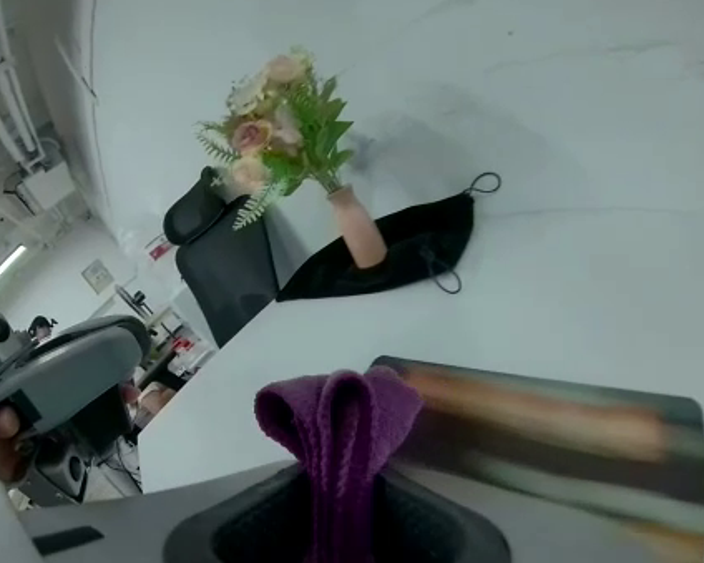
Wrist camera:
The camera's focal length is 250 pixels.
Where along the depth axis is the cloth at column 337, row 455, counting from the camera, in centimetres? Around 7.4 cm.
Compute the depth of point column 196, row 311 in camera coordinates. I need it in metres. Roughly 1.235 m.
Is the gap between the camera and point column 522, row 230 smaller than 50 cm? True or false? true
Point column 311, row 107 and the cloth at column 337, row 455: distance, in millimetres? About 334 mm, straight-line.
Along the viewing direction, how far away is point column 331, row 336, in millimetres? 295 mm, roughly.
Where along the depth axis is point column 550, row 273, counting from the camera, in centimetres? Depth: 21.5 cm.
